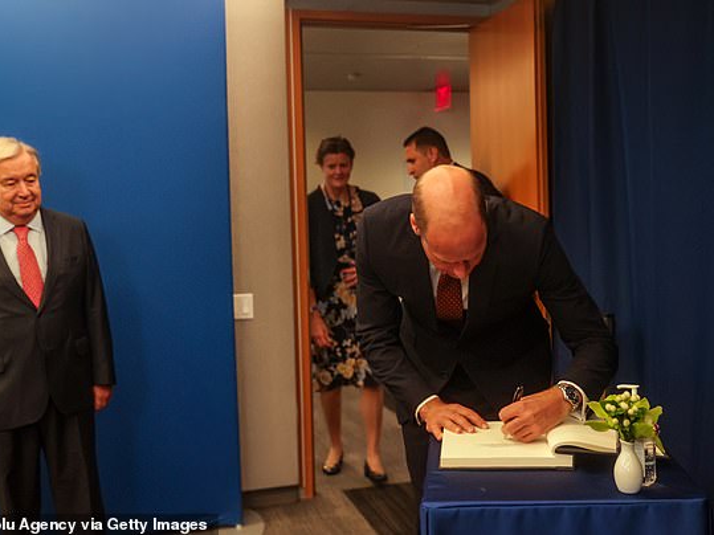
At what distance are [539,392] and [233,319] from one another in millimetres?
1712

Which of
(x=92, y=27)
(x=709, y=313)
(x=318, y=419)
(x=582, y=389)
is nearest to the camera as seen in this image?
(x=582, y=389)

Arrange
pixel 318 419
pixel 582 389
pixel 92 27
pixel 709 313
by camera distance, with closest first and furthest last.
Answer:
1. pixel 582 389
2. pixel 709 313
3. pixel 92 27
4. pixel 318 419

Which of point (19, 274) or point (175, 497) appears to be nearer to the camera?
point (19, 274)

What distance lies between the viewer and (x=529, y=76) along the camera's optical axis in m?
3.85

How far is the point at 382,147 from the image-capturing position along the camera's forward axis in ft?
26.7

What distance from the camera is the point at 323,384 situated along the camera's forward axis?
4413 mm

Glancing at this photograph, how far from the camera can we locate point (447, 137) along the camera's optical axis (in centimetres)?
803

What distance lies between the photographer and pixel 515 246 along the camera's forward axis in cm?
215

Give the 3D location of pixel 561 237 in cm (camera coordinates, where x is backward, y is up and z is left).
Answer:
(-377, 13, -88)

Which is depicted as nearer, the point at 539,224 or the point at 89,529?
the point at 539,224

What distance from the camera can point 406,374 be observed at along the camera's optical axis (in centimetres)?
228

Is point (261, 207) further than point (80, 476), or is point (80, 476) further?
point (261, 207)

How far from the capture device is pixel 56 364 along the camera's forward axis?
115 inches

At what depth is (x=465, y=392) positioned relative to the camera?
7.69 feet

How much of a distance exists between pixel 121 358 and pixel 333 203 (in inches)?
55.5

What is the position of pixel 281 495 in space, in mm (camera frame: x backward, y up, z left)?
(-3939, -1034, 342)

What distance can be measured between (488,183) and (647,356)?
3.57 ft

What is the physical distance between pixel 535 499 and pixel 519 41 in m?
2.71

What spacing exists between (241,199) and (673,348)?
6.09 ft

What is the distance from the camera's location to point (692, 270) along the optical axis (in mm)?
2767

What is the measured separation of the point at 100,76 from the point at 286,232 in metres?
1.03

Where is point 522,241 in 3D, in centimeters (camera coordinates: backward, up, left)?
(-216, 6, -41)
